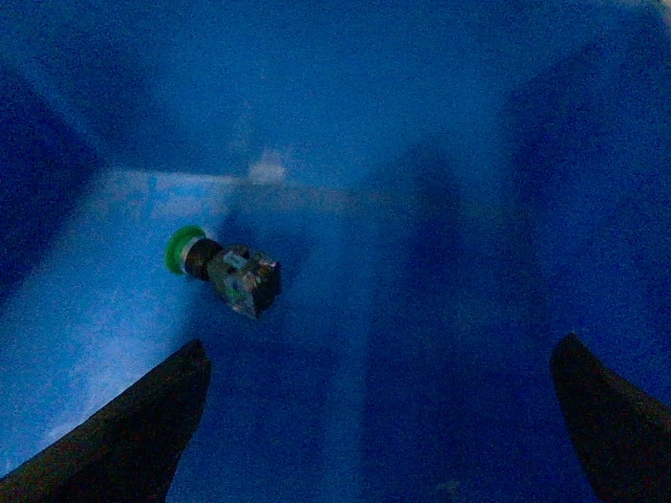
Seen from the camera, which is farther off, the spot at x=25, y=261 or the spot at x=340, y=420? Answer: It's the spot at x=25, y=261.
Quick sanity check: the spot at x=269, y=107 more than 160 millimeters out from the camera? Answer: yes
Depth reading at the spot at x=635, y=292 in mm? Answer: Somewhere near 218 millimeters.
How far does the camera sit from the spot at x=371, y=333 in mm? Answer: Approximately 291 millimeters.
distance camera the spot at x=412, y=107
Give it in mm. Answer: Close to 300 millimeters.
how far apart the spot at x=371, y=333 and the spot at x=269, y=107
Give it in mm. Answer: I get 183 millimeters.
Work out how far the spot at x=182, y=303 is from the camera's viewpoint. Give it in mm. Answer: It's about 303 millimeters away.
